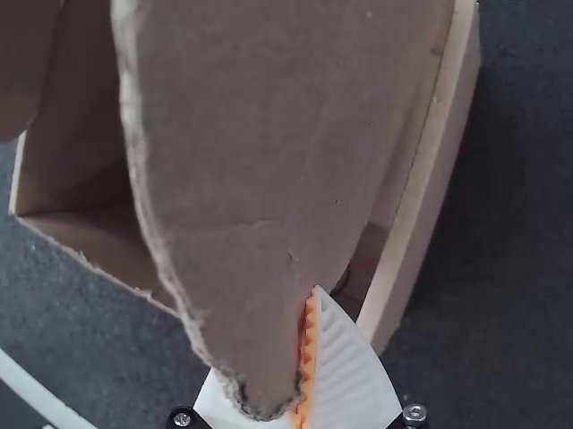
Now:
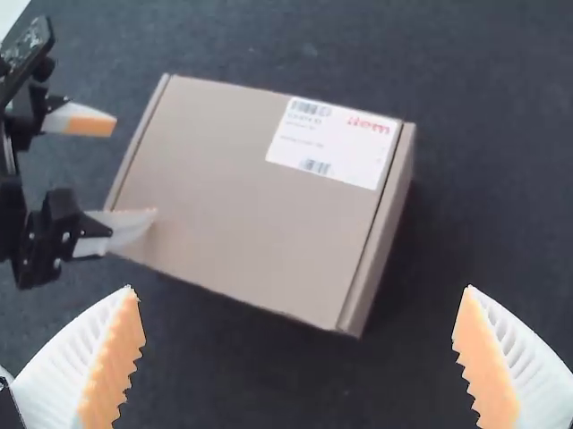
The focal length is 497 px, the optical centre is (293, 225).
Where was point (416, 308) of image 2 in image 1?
[503, 274]
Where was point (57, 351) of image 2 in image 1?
on the gripper
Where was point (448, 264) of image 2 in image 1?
[547, 202]
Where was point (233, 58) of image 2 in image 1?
out of view
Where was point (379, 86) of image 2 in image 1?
out of view
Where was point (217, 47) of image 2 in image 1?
out of view
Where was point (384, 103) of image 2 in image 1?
out of view
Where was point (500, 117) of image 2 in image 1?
out of view
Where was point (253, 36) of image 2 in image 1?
out of view
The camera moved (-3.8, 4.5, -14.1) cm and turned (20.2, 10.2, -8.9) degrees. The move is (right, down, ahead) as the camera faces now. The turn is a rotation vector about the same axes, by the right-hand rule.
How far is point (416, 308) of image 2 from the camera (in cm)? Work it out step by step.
Match in image 1: (503, 274)
Lens distortion: too large to triangulate
Depth ≈ 33.3 cm
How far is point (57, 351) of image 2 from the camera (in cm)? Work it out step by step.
Match in image 1: it moves with the camera, so can't triangulate
Depth ≈ 10.3 cm
